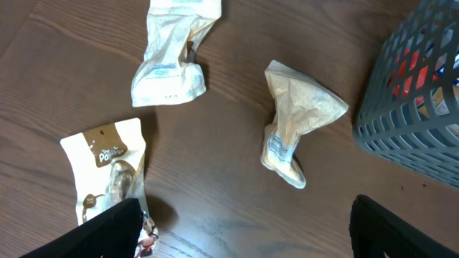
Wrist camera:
Moving the tan packet at column 104, row 150 which way, right or left, would make it less off-centre in the picture? Right
If I'm looking into the lens and want the cream packet at column 310, row 107 moved next to the tan packet at column 104, row 150, do I move it to my left or right? Right
If you slide a card upward over the picture from the bottom, which of the tan packet at column 104, row 150 or the cream packet at column 310, row 107 disappears later? The cream packet
